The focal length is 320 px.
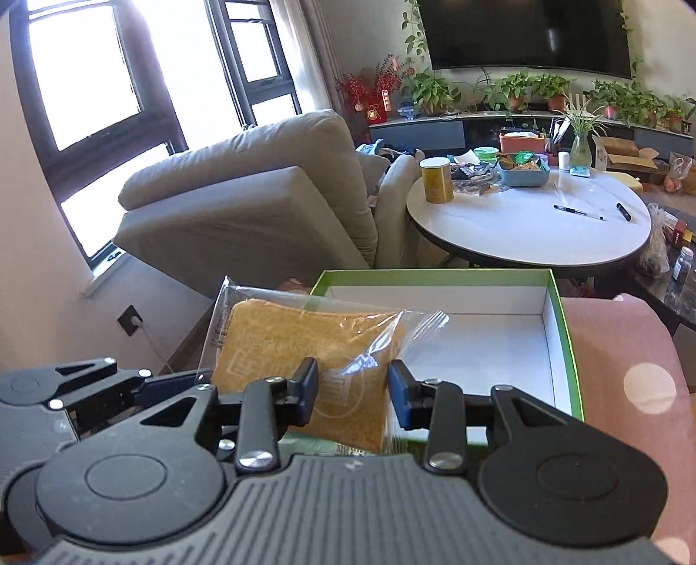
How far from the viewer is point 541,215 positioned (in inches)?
27.49

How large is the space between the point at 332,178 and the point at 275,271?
22.2 centimetres

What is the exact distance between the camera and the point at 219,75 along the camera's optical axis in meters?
1.390

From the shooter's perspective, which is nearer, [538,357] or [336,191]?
[538,357]

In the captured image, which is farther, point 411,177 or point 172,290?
point 172,290

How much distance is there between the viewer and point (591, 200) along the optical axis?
70.6cm

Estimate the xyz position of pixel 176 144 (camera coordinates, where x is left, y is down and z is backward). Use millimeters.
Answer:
(762, -625, -1148)

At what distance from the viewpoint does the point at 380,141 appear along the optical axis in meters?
1.433

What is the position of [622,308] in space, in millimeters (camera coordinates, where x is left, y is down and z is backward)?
(-341, 25, -301)

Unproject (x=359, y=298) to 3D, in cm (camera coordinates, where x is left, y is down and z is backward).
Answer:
(-0.8, 1.3, -41.0)

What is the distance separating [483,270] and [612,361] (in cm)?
18.6

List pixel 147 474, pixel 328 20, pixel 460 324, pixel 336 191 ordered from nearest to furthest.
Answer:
pixel 147 474
pixel 460 324
pixel 336 191
pixel 328 20

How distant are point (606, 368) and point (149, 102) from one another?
157.7 centimetres

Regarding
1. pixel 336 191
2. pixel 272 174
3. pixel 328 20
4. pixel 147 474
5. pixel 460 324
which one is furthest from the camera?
pixel 328 20

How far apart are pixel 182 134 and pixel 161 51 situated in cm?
48.4

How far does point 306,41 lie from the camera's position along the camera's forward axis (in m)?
1.690

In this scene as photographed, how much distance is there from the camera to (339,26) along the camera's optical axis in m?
1.793

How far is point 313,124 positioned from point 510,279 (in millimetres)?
393

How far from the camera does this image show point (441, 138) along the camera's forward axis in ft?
6.567

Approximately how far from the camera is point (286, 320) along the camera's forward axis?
155mm

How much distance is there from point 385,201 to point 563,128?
763mm

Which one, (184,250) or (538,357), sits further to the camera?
(184,250)

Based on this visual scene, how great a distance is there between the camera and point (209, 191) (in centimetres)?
51.2
